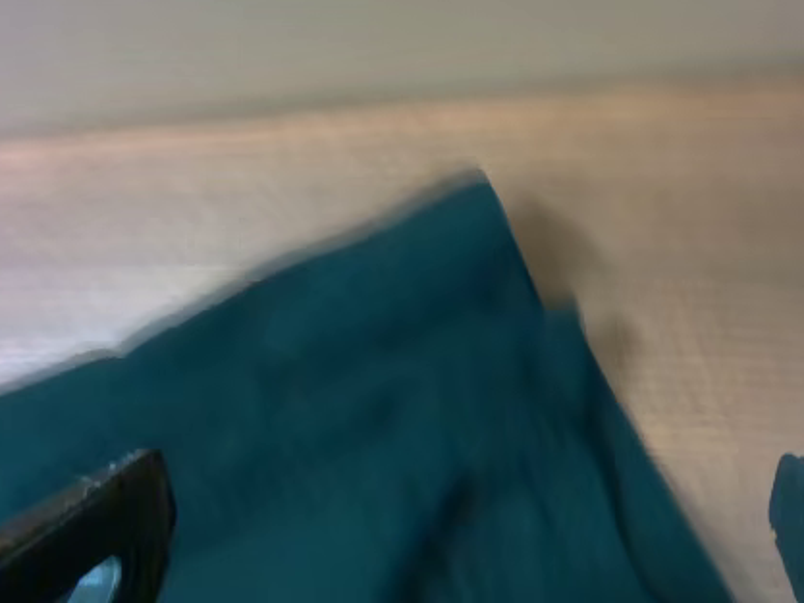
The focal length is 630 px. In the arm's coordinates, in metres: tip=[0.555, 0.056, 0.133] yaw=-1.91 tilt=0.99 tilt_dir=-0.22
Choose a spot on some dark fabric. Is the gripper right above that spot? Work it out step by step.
Dark fabric: at (378, 413)
Going straight down, the gripper lands at: (558, 569)
Error right in the image ≈ -0.073 m
Error up in the image ≈ 0.059 m
Image right, in the arm's axes = (cos(yaw), sin(yaw)) = (cos(-1.91), sin(-1.91)) = (-0.333, -0.943)
Image up, in the arm's axes = (-sin(yaw), cos(yaw)) = (0.943, -0.333)
Move = error right × image right + error up × image up = -0.073 × (-0.333, -0.943) + 0.059 × (0.943, -0.333) = (0.080, 0.049) m
Target = tip + move = (0.555, 0.056) + (0.080, 0.049) = (0.635, 0.105) m
Distance to move = √(0.080² + 0.049²) = 0.094 m
Lined up (within 0.02 m)? 0.094 ≥ 0.02, so no
